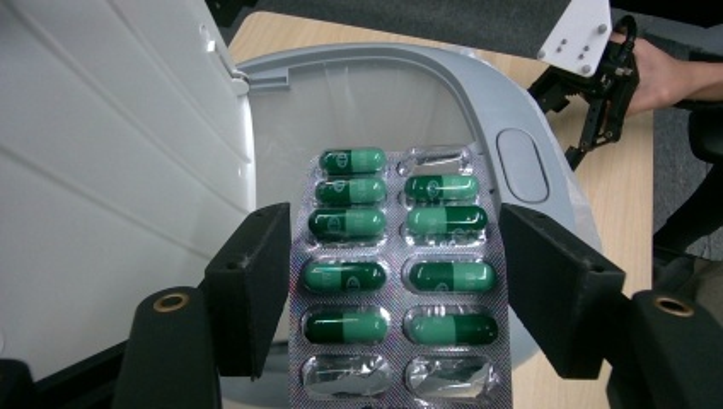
Q: Tell me how far into the scene the point at (454, 239) sits, measured from the camera. Answer in m. No need to be exact.
A: 0.09
Q: How much more distant from the viewpoint is the point at (254, 111) than the point at (77, 164) (m)? No need to be exact.
A: 0.13
Q: How far does the camera sit from the point at (156, 215) (m)? No need to be exact.
A: 0.13
Q: What is the distance between the camera and the point at (82, 334) (m)? No need to be exact.
A: 0.09
Q: Tell me how far into the scene the point at (517, 242) sits, measured from the camera. Answer in m. No need to be exact.
A: 0.09
Q: How far does the point at (454, 239) sit from the point at (43, 225) (m)? No need to be exact.
A: 0.10
